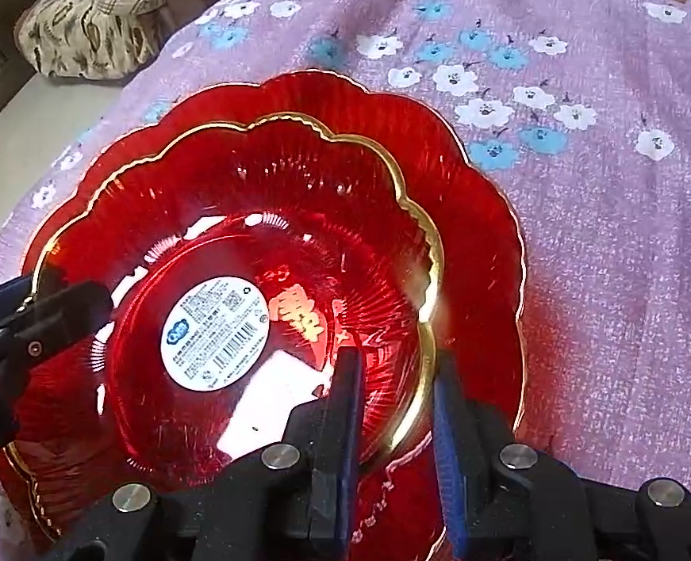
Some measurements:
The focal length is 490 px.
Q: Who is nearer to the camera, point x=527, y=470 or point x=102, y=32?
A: Looks like point x=527, y=470.
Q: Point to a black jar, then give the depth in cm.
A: I can't spot any black jar.
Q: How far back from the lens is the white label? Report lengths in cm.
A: Maybe 16.7 centimeters.
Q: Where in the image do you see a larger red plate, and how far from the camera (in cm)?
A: x=474, y=196, 13.3 centimeters
